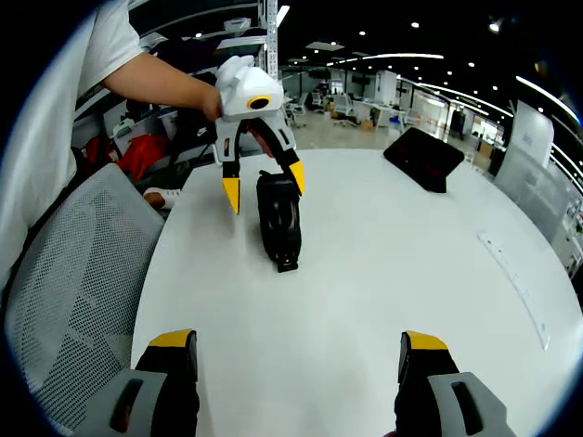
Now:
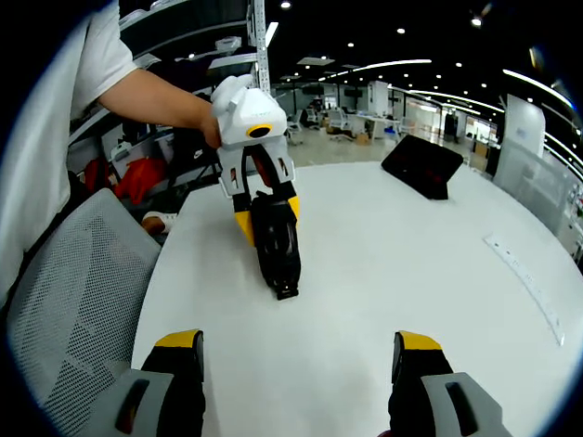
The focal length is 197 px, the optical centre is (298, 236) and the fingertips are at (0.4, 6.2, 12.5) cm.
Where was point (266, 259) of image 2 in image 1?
[269, 233]
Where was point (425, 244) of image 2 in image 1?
[421, 234]
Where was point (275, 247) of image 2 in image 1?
[278, 222]
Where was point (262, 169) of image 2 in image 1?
[263, 142]
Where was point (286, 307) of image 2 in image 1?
[285, 281]
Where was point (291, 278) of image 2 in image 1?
[292, 252]
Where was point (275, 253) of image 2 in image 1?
[278, 228]
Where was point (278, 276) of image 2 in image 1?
[280, 249]
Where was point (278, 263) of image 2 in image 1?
[280, 238]
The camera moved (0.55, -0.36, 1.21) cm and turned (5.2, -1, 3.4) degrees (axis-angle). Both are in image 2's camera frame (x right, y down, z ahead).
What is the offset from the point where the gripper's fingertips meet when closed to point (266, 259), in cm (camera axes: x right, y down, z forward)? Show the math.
Match in image 1: (269, 233)
Lens distortion: small
Corrected for the turn = (269, 233) rotated by (-5.2, 1, -3.4) degrees = (273, 253)
Disparity in x = 273 - 266 = 7 px, too small to triangulate
Depth by eye ≈ 20.0 cm
Right of the camera = (x - centre x) * depth / focal length = (266 - 298) * 20.0 / 197 = -3.2 cm
Down from the camera = (y - centre y) * depth / focal length = (259 - 236) * 20.0 / 197 = 2.3 cm
From the fingertips = (right, down, depth) - fingertips = (-3.2, 2.3, 20.0) - (0.4, 6.2, 12.5) = (-3.6, -3.9, 7.5) cm
If I closed now, would that point be between the fingertips? no
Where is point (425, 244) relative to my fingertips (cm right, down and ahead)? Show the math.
Match in image 1: (421, 234)
Lens distortion: too large to triangulate
Depth by eye ≈ 25.3 cm
Right of the camera ≈ 19.2 cm
Down from the camera ≈ 1.2 cm
From the fingertips = (right, down, depth) - fingertips = (19.2, 1.2, 25.3) - (0.4, 6.2, 12.5) = (18.8, -5.0, 12.8) cm
If I closed now, would that point be between the fingertips? no
